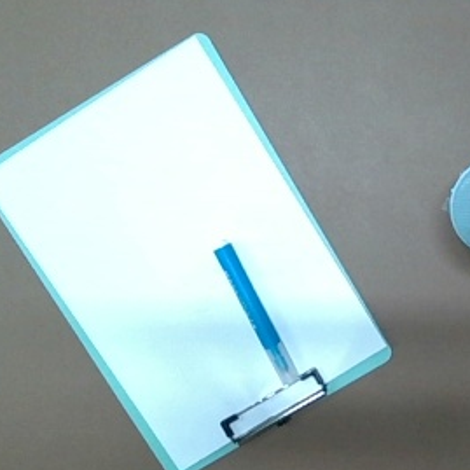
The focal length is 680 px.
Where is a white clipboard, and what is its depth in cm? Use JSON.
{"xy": [124, 224], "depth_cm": 55.7}
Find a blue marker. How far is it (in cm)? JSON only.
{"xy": [252, 308], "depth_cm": 55.4}
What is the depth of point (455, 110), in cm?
55.2
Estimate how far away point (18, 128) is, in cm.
54.6
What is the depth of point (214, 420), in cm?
58.0
